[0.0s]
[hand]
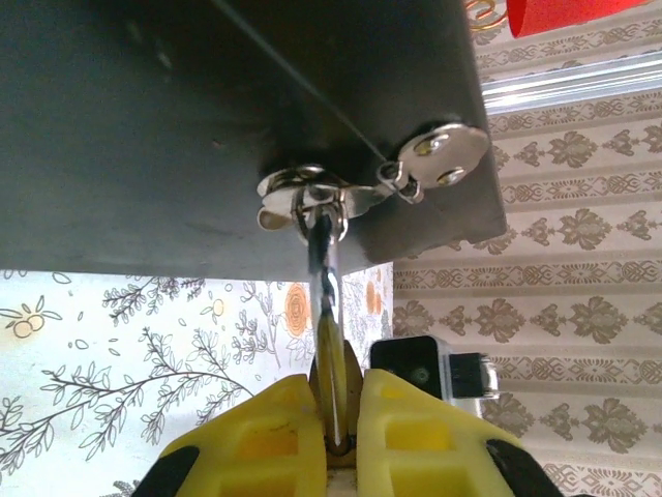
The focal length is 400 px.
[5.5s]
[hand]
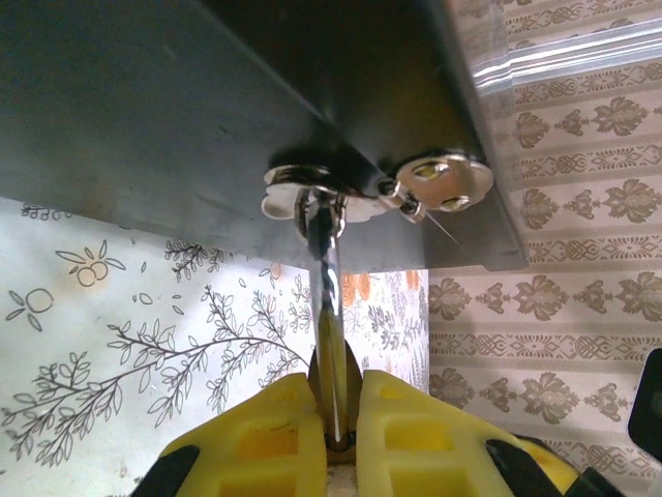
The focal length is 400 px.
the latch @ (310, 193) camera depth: 2.6 in
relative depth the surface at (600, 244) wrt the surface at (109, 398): 18.9 in
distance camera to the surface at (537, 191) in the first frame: 26.2 in
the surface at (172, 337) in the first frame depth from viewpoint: 7.0 in
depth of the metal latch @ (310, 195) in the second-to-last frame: 2.8 in
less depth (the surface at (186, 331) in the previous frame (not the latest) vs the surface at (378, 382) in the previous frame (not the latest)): the surface at (378, 382) in the previous frame (not the latest)
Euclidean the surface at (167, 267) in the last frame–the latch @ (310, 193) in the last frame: 3.2 in
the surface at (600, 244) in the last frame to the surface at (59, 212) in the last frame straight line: 26.4 in
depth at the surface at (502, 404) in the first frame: 23.2 in
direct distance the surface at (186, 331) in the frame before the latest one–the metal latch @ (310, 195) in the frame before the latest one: 5.5 in
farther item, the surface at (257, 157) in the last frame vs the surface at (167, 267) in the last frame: the surface at (167, 267) in the last frame
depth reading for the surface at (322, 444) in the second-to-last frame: 2.5 in
